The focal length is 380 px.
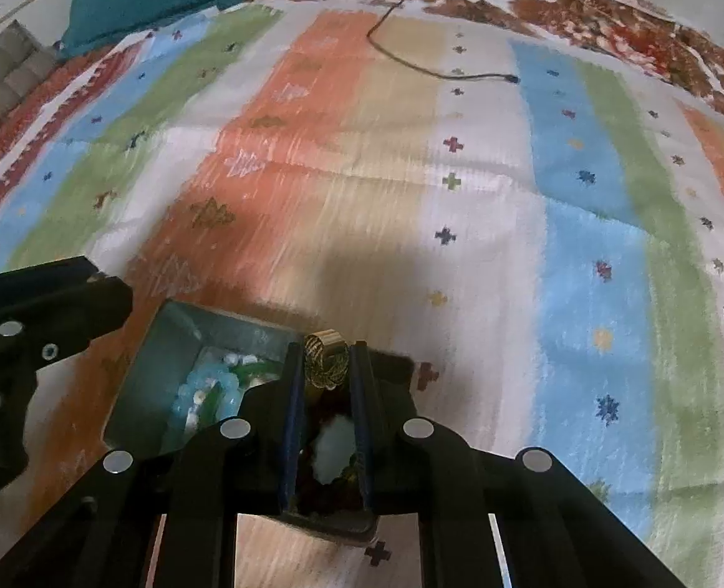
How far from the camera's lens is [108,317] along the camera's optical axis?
0.330 feet

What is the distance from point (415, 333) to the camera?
25.4 cm

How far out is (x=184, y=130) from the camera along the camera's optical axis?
1.141 ft

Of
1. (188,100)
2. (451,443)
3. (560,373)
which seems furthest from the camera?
(188,100)

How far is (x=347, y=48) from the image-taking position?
441 mm

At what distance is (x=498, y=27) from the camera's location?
1.672 ft

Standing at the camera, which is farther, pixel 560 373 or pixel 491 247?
pixel 491 247

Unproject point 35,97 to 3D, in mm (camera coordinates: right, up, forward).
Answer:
(-591, 348, 435)

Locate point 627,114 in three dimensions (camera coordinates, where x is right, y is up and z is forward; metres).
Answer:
(0.383, 0.241, 0.403)

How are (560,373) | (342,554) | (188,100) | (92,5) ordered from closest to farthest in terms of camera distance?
(342,554)
(560,373)
(188,100)
(92,5)

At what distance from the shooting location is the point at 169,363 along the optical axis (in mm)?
203

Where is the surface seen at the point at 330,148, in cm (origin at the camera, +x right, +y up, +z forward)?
(-2.8, 13.5, 34.0)

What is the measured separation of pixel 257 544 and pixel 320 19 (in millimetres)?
659

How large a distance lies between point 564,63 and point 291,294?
546 mm

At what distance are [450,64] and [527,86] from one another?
4.14 inches

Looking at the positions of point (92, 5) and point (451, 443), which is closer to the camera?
point (451, 443)

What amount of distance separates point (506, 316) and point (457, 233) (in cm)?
7.8

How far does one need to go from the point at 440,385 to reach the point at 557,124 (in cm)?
33.3

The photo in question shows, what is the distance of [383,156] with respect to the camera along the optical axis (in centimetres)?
33.3

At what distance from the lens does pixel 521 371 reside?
23.6 cm

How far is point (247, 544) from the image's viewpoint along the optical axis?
180 millimetres

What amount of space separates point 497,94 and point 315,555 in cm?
47.8

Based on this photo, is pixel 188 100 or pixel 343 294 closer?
pixel 343 294
